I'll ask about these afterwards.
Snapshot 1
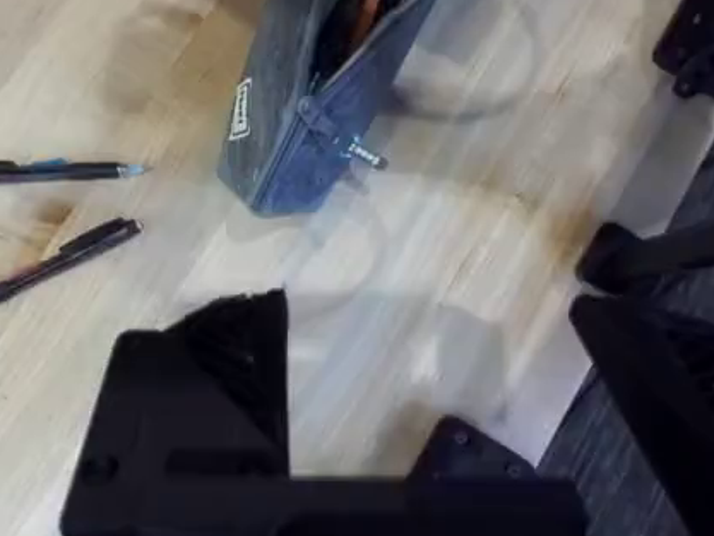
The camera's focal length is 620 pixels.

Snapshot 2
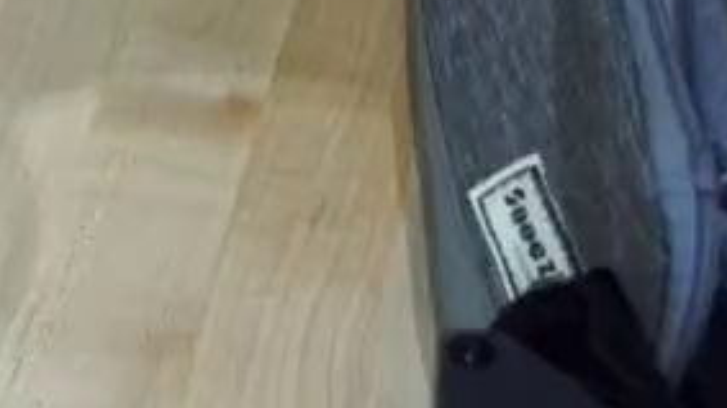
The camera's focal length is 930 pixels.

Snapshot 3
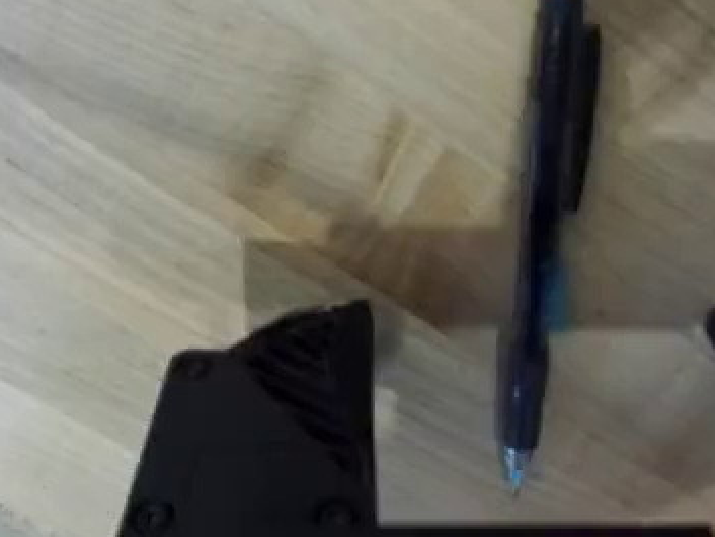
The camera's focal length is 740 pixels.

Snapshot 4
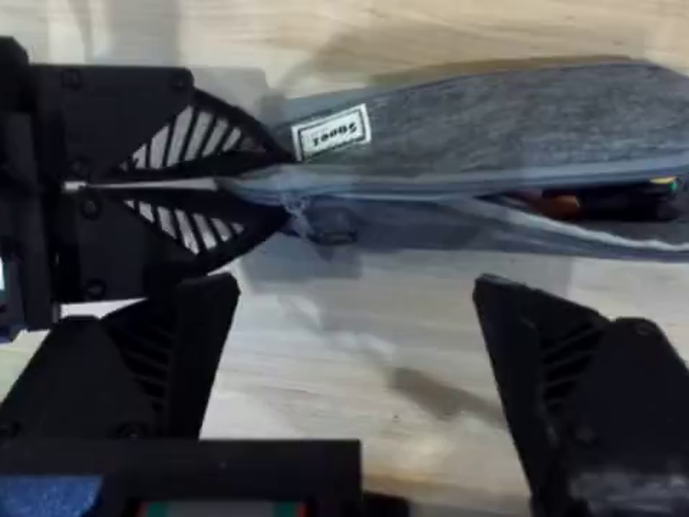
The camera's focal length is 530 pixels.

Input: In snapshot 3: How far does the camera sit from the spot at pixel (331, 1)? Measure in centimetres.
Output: 18.0 cm
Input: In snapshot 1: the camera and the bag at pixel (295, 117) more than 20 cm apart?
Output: yes
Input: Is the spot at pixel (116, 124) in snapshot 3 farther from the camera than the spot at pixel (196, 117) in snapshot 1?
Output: no
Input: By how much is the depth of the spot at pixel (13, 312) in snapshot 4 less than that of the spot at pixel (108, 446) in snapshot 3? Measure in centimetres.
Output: 6.2 cm
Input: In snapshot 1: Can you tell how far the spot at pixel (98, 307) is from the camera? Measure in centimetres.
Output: 40.4 cm
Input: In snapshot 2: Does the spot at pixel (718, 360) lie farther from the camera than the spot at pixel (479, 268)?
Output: no
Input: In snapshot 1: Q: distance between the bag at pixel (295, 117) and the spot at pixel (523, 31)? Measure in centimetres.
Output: 21.8 cm
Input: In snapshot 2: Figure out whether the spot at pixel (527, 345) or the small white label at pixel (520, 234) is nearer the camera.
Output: the spot at pixel (527, 345)
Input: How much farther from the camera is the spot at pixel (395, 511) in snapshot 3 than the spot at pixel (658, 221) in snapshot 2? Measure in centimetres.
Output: 6.6 cm
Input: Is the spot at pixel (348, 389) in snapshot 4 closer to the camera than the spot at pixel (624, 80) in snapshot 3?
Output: no
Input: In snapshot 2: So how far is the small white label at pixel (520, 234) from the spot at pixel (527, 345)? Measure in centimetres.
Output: 6.0 cm
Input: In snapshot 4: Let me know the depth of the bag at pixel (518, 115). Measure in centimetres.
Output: 20.7 cm
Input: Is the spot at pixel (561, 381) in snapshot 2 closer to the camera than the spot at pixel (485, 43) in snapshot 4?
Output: yes
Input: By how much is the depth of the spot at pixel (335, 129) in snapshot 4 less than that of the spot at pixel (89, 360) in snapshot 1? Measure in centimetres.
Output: 15.8 cm
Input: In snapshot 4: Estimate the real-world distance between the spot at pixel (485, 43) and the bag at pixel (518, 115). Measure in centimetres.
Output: 7.9 cm
